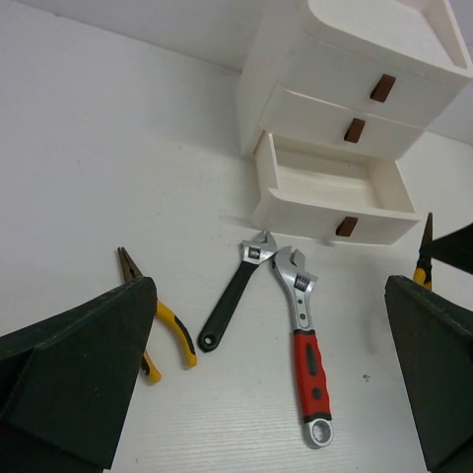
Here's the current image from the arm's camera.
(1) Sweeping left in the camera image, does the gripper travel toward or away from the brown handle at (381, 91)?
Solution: away from
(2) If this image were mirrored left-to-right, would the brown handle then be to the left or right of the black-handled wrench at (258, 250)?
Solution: left
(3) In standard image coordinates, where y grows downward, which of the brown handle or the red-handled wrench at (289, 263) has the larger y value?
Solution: the red-handled wrench
